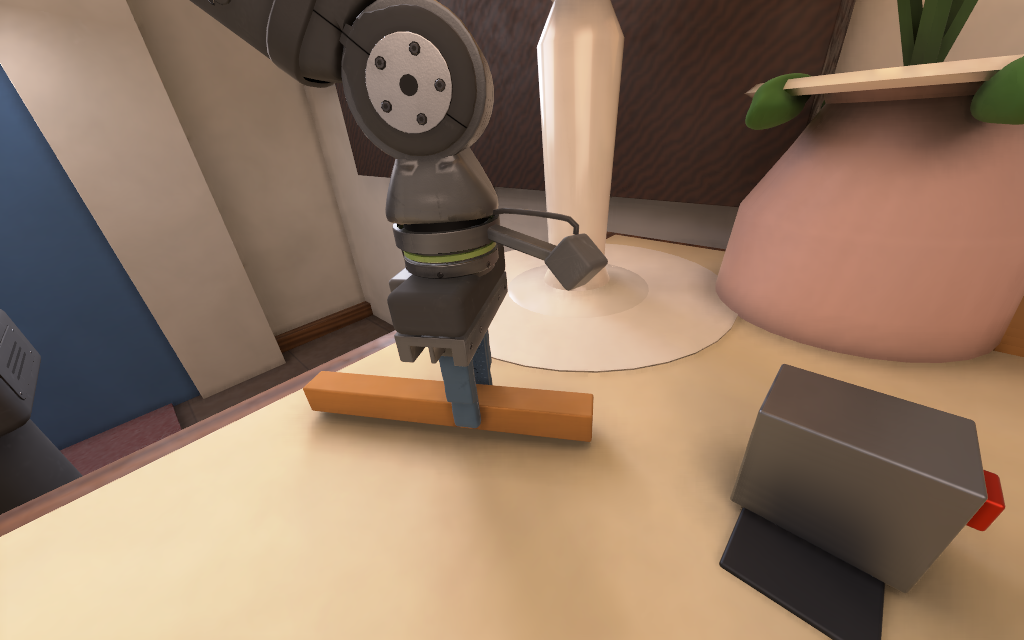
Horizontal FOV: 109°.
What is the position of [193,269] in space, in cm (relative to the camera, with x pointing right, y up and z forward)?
(-129.6, 20.5, 150.6)

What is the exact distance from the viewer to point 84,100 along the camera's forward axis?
1.189 meters

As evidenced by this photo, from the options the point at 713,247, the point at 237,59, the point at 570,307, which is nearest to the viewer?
the point at 570,307

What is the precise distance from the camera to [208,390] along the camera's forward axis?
1664 mm

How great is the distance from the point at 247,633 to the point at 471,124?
301 millimetres

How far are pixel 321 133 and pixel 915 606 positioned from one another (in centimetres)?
225.3

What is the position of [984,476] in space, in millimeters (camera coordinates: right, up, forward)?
(232, -77, 182)

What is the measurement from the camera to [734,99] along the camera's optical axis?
57.5 cm

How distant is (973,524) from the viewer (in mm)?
178

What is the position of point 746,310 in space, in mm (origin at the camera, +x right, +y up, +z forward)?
(287, 12, 452)

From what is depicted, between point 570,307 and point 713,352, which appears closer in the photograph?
point 713,352

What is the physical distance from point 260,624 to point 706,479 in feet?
0.961

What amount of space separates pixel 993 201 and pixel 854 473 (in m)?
0.319

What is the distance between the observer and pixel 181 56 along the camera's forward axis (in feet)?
4.717

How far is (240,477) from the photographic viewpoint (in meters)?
0.298

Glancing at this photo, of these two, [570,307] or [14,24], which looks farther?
[14,24]

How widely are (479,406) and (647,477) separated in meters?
0.137

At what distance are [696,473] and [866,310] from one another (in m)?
0.259

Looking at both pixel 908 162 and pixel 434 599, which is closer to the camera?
pixel 434 599

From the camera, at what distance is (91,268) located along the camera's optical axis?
4.384 feet

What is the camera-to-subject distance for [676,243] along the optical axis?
29.99 inches

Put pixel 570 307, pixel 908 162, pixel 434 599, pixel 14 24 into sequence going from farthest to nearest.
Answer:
1. pixel 14 24
2. pixel 570 307
3. pixel 908 162
4. pixel 434 599

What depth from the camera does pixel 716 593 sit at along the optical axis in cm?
20.5
